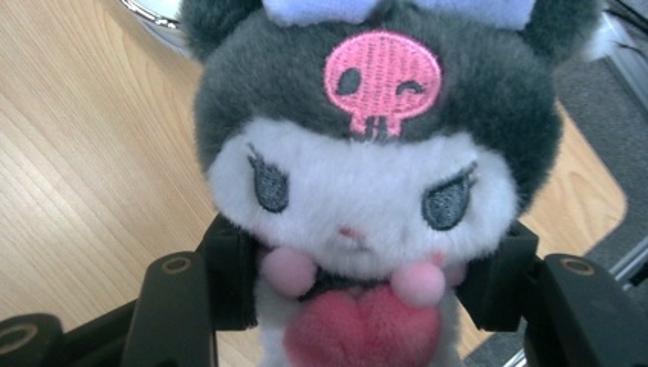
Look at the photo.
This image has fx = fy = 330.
Q: Camera-to-spot at <291, 302> range? Answer in a sentence.
A: In camera coordinates, the spot at <291, 302> has a depth of 0.072 metres.
Q: What's the depth of the spot at <165, 63> in this frame? Answer in a sentence.
A: Measured from the camera, the spot at <165, 63> is 0.273 metres away.
Q: how far is it the spot at <291, 302> to the spot at <347, 130>
Answer in a sentence.
A: A straight line from the spot at <291, 302> to the spot at <347, 130> would be 0.039 metres long.
